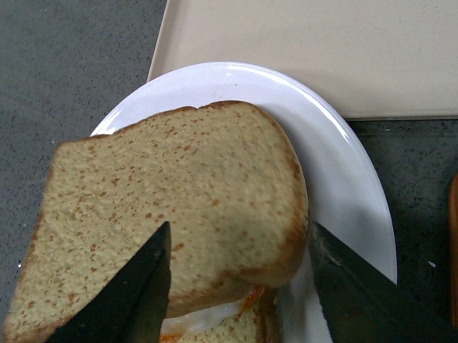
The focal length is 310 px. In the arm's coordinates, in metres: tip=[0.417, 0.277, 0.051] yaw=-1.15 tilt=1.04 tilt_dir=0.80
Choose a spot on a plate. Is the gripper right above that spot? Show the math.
Plate: pixel (348, 179)
Going straight down, the gripper lands at: (260, 238)
Gap right in the image ≈ 0.031 m
Gap up in the image ≈ 0.027 m
Image right, in the arm's axes = (cos(yaw), sin(yaw)) = (cos(-1.15), sin(-1.15)) = (0.408, -0.913)
Image up, in the arm's axes = (-sin(yaw), cos(yaw)) = (0.913, 0.408)
Move = gap right × image right + gap up × image up = 0.031 × (0.408, -0.913) + 0.027 × (0.913, 0.408) = (0.037, -0.017) m
New position = tip + move = (0.417, 0.277) + (0.037, -0.017) = (0.454, 0.260) m
Length of the move = √(0.037² + (-0.017)²) = 0.041 m
Lined up (within 0.02 m)? 0.041 ≥ 0.02, so no
